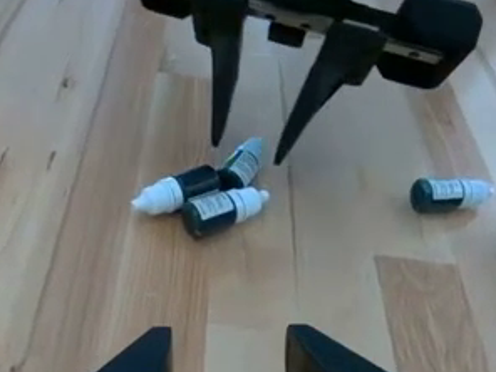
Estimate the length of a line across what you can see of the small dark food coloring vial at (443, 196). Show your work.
Actual span ~ 4.8 cm
Edges: (411, 196), (490, 196)
Span in pixels = 490 - 411 = 79 px
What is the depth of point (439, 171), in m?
0.342
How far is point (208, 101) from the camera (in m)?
0.363
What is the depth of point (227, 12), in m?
0.281
